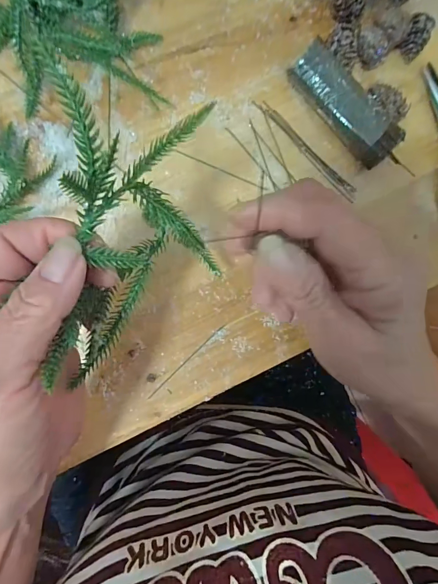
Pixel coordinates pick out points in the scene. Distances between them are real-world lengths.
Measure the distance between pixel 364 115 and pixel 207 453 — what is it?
1.014 ft

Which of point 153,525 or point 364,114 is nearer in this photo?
point 153,525

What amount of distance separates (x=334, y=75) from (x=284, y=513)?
0.316m

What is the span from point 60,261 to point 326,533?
20.9 centimetres

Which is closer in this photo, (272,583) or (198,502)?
(272,583)

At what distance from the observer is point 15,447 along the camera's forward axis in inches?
5.32

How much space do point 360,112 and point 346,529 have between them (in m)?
0.292

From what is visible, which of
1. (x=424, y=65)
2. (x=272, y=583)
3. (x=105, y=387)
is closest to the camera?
(x=272, y=583)

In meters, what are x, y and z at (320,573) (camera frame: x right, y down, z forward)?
(0.055, 0.151, 0.188)

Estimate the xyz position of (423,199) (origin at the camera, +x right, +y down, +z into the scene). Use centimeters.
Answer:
(18.0, -8.1, 30.8)

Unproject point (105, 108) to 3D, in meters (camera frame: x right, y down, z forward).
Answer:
(-0.089, -0.145, 0.277)

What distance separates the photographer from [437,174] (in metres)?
0.307

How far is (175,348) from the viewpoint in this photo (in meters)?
0.281

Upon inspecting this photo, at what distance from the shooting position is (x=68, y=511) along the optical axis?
0.429 meters

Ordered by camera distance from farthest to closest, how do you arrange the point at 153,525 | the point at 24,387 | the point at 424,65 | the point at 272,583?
1. the point at 424,65
2. the point at 153,525
3. the point at 272,583
4. the point at 24,387

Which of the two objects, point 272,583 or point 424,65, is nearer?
point 272,583

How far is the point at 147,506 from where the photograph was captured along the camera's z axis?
0.249 metres

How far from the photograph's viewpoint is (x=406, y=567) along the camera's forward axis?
0.184 meters

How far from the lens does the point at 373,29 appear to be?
0.287 m

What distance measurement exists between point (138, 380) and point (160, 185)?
0.156m

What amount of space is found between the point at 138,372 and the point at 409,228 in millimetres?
263

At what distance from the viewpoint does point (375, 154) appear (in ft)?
0.923

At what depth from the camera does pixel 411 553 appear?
0.192 m
